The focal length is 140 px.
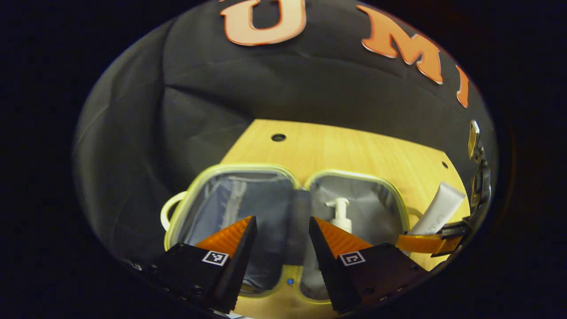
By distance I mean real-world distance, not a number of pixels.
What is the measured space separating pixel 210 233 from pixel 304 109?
1.870 feet

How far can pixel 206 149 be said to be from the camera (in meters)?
0.688

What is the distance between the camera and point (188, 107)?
20.89 inches

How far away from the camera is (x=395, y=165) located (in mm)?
452

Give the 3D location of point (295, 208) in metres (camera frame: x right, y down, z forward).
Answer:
(0.023, 0.103, 0.264)

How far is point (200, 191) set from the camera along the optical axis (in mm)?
312

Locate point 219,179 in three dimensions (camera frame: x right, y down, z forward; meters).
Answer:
(-0.171, 0.054, 0.352)

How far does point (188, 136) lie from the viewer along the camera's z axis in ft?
2.021

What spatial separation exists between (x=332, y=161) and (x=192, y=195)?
17.81 inches

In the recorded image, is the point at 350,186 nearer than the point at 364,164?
Yes

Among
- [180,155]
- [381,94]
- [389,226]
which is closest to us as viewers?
[389,226]

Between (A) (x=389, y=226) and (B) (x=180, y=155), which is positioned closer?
(A) (x=389, y=226)

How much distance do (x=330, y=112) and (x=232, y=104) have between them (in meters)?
0.424

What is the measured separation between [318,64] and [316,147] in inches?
13.95

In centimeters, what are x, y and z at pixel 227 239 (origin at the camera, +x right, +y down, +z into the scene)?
(-4.4, 6.8, 8.8)

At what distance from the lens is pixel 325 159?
1.597 ft

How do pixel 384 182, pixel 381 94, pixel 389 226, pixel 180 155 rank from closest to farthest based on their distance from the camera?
pixel 389 226 → pixel 384 182 → pixel 381 94 → pixel 180 155

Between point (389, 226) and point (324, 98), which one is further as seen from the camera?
point (324, 98)

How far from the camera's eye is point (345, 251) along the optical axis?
0.071 m

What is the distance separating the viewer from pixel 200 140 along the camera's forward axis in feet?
2.137

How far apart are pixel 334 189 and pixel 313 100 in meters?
0.373

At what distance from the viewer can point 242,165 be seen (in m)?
0.354

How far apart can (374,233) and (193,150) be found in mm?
868
